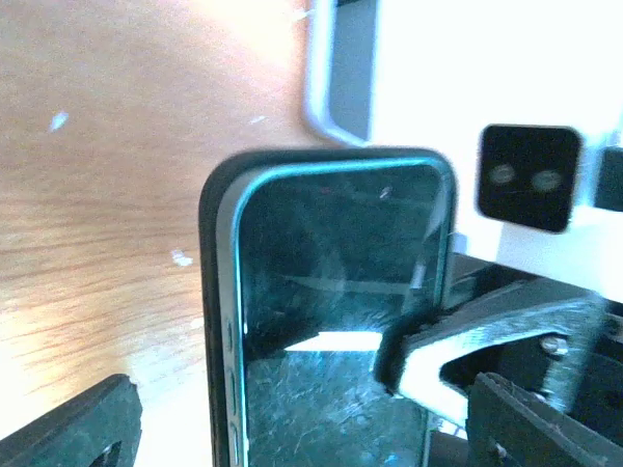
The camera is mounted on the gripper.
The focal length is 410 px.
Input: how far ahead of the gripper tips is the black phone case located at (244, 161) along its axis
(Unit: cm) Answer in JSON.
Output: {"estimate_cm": 1.0}
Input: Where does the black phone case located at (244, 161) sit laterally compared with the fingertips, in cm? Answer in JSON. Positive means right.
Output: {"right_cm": -1.2}
